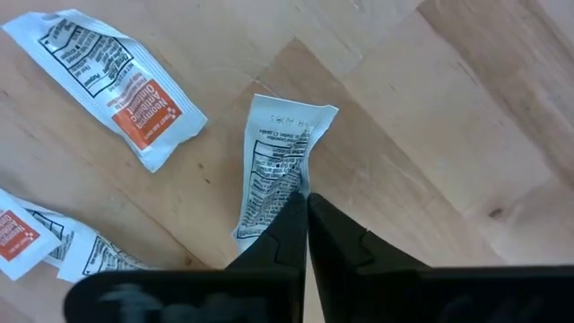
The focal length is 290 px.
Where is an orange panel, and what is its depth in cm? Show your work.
Pixel: (148, 114)
Opposite edges: (133, 99), (162, 130)
Span in pixels = √((162 − 133)² + (130 − 99)²) = 42 px
Actual span ≈ 1.1 cm
Depth = focal length × actual span ÷ span in pixels = 290 × 1.1 ÷ 42 = 7.6 cm
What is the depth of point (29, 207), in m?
0.099
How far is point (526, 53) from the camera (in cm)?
8.0
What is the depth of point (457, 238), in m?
0.103
